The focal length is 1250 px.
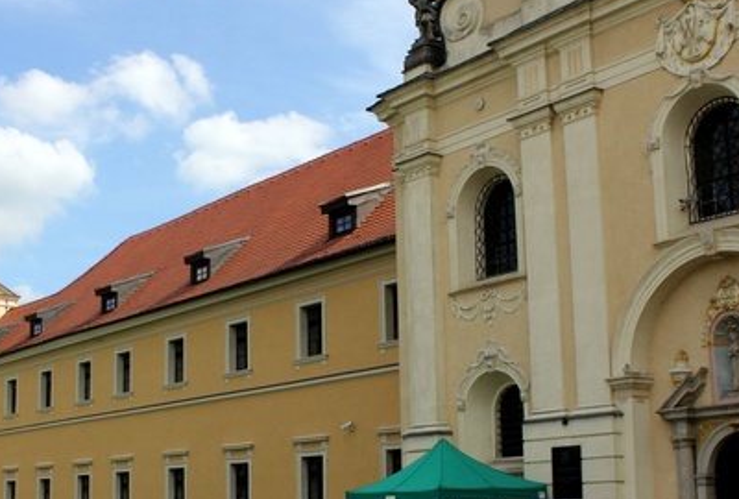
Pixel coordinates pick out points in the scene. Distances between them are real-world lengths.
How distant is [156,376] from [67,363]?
6.41 m

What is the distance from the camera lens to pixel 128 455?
1502 inches

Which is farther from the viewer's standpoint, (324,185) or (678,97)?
(324,185)

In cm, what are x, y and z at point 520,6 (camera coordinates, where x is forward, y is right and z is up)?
(2419, 282, 457)

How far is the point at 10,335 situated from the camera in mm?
49659

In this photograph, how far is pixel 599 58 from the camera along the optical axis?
22388 millimetres

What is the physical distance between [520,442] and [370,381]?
617cm

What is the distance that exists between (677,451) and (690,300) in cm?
248

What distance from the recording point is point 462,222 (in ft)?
82.2

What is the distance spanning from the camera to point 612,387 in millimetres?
21130

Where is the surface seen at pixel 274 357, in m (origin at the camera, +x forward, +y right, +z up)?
(32.79, -2.52, -2.86)

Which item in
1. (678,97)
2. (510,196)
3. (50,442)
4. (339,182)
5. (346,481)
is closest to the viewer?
(678,97)

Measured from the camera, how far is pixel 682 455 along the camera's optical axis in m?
20.4

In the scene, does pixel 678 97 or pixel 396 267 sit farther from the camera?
pixel 396 267

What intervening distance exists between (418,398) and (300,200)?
13.5 meters

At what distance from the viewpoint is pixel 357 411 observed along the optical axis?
29.6m

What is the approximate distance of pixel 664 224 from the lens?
20.9m

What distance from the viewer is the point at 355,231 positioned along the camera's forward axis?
3137 centimetres

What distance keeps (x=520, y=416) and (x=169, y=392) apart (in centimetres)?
1561

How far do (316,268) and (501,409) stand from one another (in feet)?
27.2

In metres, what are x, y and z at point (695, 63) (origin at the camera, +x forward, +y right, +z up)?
(20.77, 5.22, 2.97)

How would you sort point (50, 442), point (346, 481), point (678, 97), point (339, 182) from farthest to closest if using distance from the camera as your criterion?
point (50, 442) > point (339, 182) > point (346, 481) > point (678, 97)
